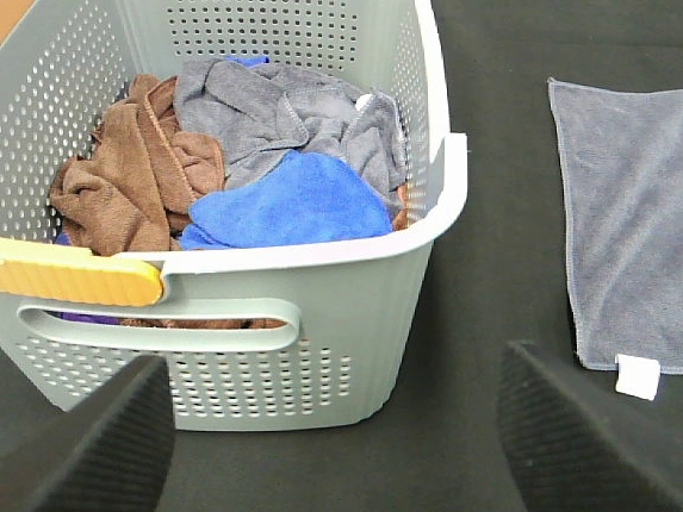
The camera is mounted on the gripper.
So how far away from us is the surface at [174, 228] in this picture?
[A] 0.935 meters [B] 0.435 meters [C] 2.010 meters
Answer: B
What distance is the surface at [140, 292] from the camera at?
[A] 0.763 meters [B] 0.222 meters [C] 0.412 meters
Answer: B
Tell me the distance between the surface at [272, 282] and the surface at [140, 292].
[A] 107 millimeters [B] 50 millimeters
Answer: B
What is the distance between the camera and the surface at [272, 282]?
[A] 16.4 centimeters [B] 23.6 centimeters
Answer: B
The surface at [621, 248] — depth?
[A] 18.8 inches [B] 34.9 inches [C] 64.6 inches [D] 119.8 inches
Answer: A
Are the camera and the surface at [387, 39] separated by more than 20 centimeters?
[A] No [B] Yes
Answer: B
